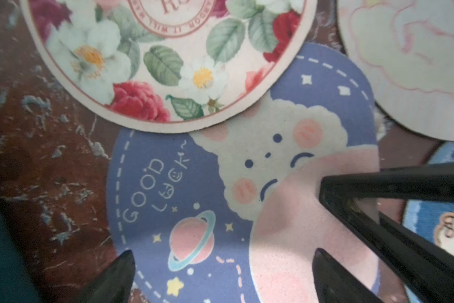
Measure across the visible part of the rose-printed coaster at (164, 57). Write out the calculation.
Actual size ≈ 15.2 cm
Edges: (42, 59), (292, 59)
Apparent size = 292 − 42 = 250 px
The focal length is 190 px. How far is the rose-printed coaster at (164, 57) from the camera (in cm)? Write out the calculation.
Depth = focal length × actual size / apparent size = 190 × 15.2 / 250 = 11.6 cm
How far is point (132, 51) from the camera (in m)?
0.12
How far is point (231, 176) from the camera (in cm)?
11.9
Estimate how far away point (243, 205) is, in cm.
11.9
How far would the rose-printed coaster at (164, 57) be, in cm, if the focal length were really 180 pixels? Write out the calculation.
Depth = focal length × actual size / apparent size = 180 × 15.2 / 250 = 10.9 cm
